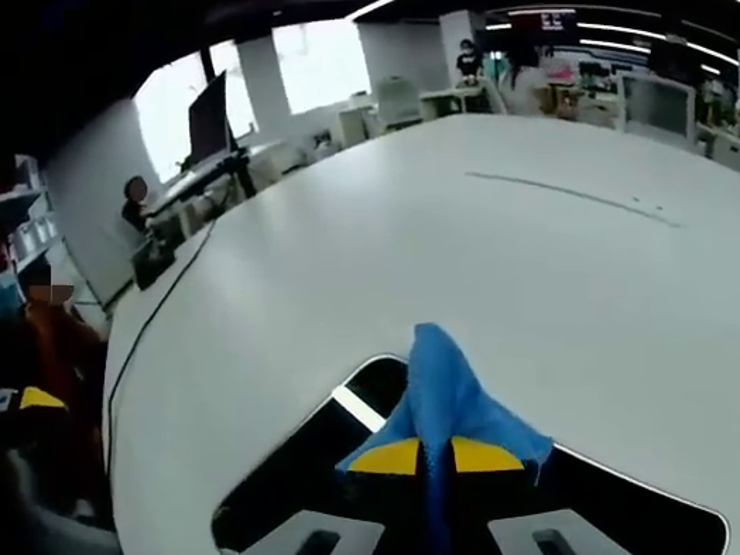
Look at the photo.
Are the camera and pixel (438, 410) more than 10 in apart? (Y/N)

N.

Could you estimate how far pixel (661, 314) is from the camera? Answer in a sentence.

As far as I can tell, pixel (661, 314) is 4.9 in from the camera.

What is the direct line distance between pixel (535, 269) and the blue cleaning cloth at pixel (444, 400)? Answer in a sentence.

The real-world distance between pixel (535, 269) and the blue cleaning cloth at pixel (444, 400) is approximately 5.5 in.

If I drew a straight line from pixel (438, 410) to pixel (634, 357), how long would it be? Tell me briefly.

The straight-line distance between pixel (438, 410) and pixel (634, 357) is 4.8 in.

